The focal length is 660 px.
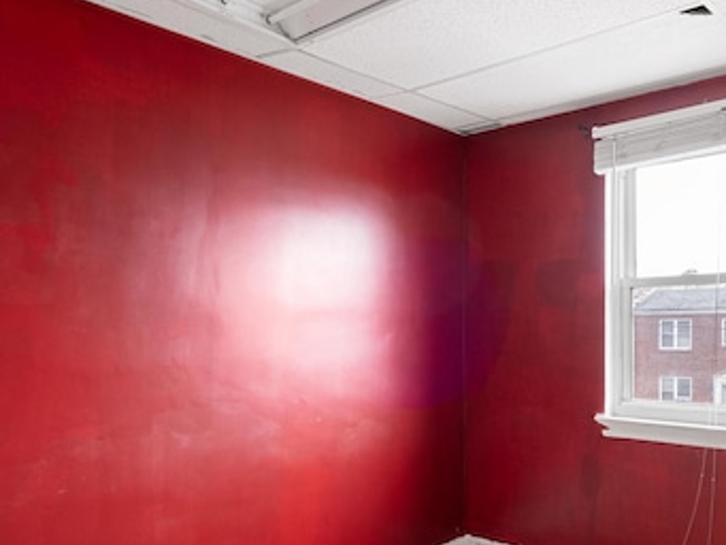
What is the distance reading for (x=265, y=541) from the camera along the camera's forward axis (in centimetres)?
274

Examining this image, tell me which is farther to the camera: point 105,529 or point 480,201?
point 480,201

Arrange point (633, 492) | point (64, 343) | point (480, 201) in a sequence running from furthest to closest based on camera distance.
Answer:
point (480, 201) > point (633, 492) > point (64, 343)

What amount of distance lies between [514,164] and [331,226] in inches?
45.0

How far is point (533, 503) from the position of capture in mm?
3328

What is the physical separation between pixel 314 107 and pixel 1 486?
193 centimetres

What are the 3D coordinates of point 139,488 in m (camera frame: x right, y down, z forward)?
(-0.80, 0.79, 2.40)

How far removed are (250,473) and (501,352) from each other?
154 cm

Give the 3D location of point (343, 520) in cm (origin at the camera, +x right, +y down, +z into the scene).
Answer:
(-8, 118, 305)

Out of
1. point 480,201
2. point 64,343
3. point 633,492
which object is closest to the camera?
point 64,343

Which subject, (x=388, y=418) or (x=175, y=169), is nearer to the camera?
(x=175, y=169)

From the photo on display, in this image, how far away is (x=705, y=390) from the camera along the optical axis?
2.80 metres

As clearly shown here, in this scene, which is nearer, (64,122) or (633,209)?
(64,122)

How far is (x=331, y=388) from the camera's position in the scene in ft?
10.0

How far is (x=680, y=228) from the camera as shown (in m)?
2.99

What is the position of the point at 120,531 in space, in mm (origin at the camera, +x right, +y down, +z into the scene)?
(-851, 921, 2351)

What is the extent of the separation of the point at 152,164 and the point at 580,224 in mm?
2011

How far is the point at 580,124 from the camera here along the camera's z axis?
10.8 feet

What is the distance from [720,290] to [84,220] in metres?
2.60

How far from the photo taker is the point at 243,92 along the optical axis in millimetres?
2819

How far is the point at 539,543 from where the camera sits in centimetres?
328

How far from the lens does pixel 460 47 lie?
103 inches

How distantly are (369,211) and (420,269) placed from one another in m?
0.46
